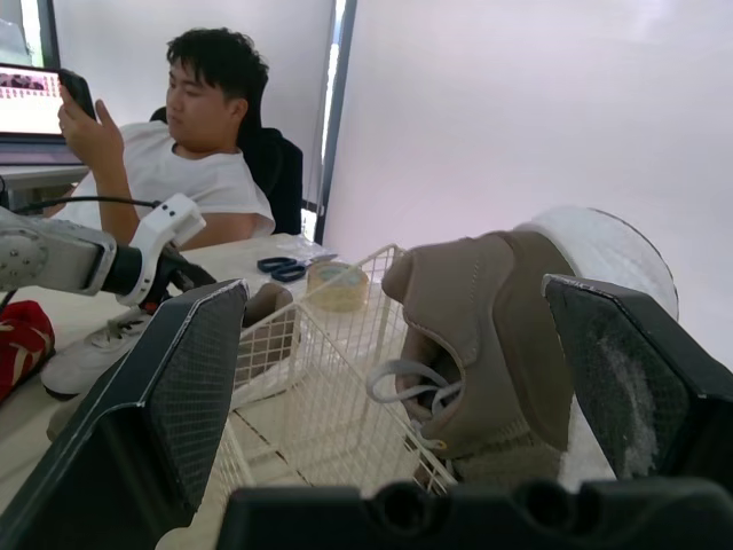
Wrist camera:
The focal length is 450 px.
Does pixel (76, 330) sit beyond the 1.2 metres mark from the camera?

no

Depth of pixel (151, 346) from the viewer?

around 6.8 centimetres

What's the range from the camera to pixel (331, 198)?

around 121.2 centimetres

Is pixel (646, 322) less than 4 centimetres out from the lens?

no

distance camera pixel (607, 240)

around 18.8 centimetres

